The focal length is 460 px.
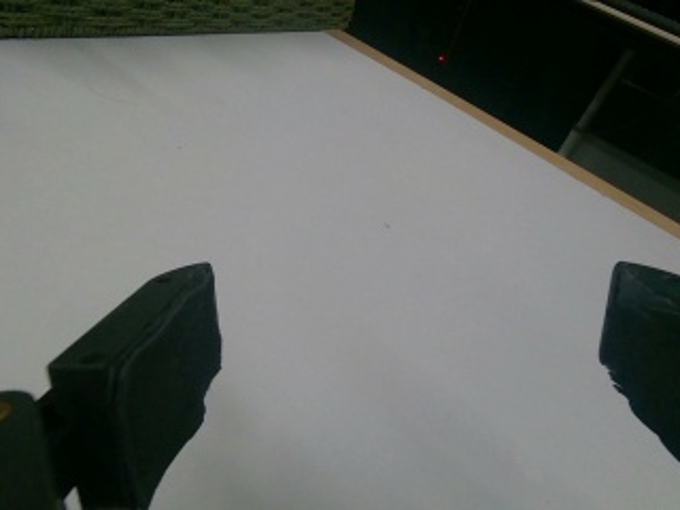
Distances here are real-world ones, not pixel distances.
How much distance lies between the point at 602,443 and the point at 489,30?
1.856 m

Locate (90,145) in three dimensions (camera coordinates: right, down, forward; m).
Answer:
(-0.124, -0.054, 0.236)

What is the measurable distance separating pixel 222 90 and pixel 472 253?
204 millimetres

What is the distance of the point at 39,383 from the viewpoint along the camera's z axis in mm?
143

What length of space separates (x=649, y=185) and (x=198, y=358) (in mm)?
1689

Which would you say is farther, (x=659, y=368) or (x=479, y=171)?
(x=479, y=171)

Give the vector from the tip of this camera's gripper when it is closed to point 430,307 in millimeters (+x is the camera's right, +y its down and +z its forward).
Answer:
(27, 16, 104)

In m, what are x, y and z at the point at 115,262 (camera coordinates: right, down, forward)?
(-0.087, 0.003, 0.185)

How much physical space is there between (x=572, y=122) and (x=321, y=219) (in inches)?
62.54

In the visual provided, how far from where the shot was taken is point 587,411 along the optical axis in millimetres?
193

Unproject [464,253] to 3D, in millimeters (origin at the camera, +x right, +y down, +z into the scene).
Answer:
(70, -1, 256)

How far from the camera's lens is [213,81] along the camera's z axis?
0.332 m

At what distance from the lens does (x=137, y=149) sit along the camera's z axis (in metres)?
0.245

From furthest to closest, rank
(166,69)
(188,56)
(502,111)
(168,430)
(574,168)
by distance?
(502,111)
(574,168)
(188,56)
(166,69)
(168,430)

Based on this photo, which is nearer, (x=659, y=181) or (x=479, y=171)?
(x=479, y=171)

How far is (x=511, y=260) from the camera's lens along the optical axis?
26.4cm

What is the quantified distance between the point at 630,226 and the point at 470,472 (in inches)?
11.23

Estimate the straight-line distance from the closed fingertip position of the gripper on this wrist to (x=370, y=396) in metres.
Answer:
0.074

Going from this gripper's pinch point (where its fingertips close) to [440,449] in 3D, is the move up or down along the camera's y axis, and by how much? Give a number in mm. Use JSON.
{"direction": "down", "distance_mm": 61}

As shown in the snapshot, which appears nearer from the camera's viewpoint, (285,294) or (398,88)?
(285,294)

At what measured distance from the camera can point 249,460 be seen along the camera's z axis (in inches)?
5.59

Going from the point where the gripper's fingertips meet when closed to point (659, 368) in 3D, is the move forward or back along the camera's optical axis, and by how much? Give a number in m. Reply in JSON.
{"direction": "back", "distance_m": 0.037}

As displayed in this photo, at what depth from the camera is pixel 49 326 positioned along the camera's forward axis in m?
0.158

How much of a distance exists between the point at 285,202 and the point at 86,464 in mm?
190

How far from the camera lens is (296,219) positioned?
23.7cm

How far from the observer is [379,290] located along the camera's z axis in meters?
0.215

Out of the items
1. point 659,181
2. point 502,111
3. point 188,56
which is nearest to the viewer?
point 188,56
